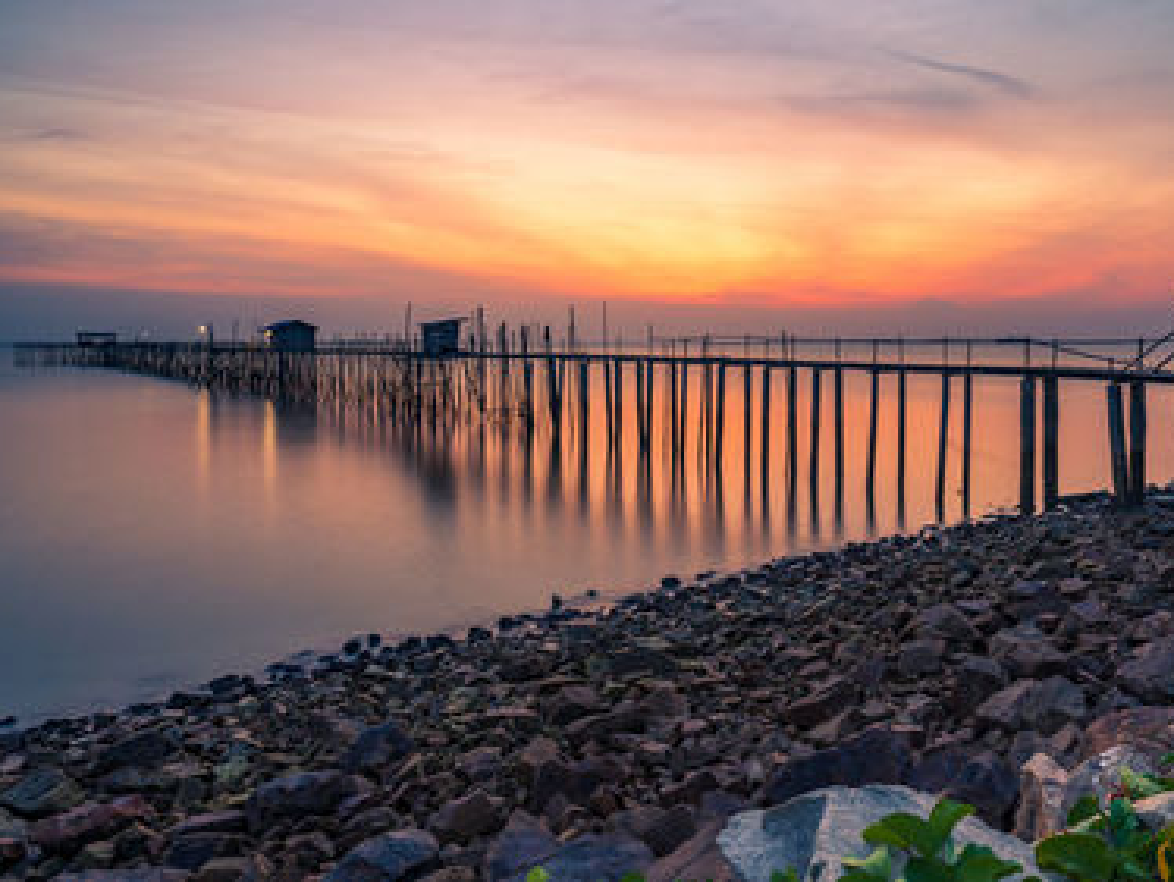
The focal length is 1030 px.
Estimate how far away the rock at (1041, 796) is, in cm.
395.9
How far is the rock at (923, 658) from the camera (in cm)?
799.2
